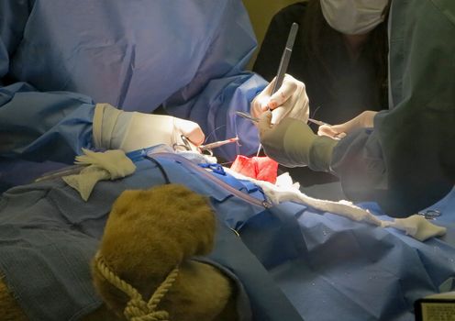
> Work out how far the surgical instrument near x=283, y=62 is from the camera's viewpoint.
(A) 249.0 centimeters
(B) 138.5 centimeters
(C) 77.0 centimeters
(B) 138.5 centimeters
> distance from the white towel near x=344, y=208 to the surgical instrument near x=283, y=62?
(A) 9.0 centimeters
(B) 17.2 centimeters
(C) 32.7 centimeters
(C) 32.7 centimeters
> Find the depth of the latex glove near x=140, y=129.
(A) 134.3 centimeters
(B) 320.8 centimeters
(C) 207.5 centimeters
(D) 86.9 centimeters
(A) 134.3 centimeters
> Compare the depth of the white towel near x=344, y=208 and the point at x=454, y=114. Which is farther?
(A) the point at x=454, y=114
(B) the white towel near x=344, y=208
(B) the white towel near x=344, y=208
> Can you estimate how far the latex glove near x=140, y=129 is from the point at x=454, y=114?
(A) 115.3 centimeters
(B) 58.6 centimeters
(C) 29.8 centimeters
(D) 226.9 centimeters
(B) 58.6 centimeters
